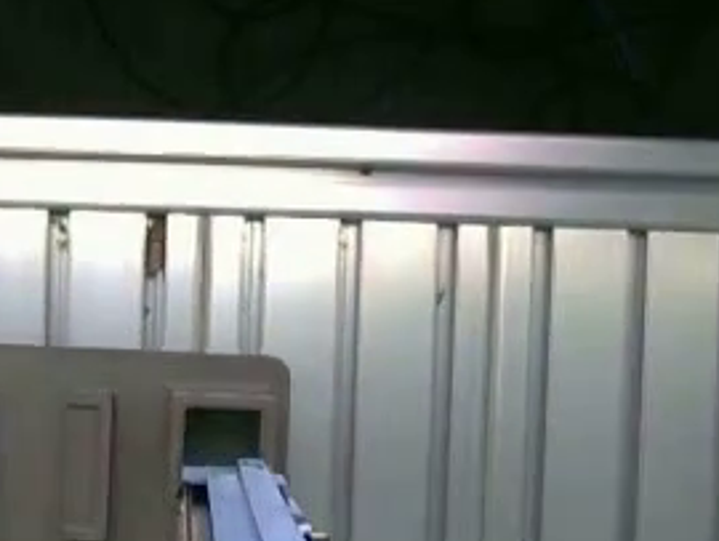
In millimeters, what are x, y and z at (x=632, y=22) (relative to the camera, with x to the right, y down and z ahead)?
(324, -297, 1360)

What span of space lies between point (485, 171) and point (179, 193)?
0.127 meters

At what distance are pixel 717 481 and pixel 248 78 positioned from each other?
36.12 inches

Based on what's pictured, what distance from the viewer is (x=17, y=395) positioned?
40.6cm

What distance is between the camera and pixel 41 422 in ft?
1.334

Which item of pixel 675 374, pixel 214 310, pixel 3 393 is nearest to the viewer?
pixel 3 393

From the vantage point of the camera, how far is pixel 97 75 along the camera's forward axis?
124.8 centimetres

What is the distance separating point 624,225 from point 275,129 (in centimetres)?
15.0

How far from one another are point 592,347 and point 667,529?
0.083m

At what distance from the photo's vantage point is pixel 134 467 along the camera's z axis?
41.3 centimetres

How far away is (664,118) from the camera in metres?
1.367

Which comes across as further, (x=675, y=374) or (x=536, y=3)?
(x=536, y=3)

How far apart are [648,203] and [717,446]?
0.348 ft

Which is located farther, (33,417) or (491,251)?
(491,251)

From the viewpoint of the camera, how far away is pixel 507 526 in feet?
1.474

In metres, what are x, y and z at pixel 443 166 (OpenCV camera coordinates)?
(0.033, -0.042, 0.451)

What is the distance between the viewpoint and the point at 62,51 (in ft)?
4.076

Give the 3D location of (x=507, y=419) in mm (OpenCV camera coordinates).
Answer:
(60, 63, 451)

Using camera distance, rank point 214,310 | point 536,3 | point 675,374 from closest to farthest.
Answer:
1. point 214,310
2. point 675,374
3. point 536,3

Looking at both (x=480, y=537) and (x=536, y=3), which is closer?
(x=480, y=537)

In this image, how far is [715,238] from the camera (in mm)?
469

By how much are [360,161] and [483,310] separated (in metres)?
0.080

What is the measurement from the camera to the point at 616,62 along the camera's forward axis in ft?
4.448
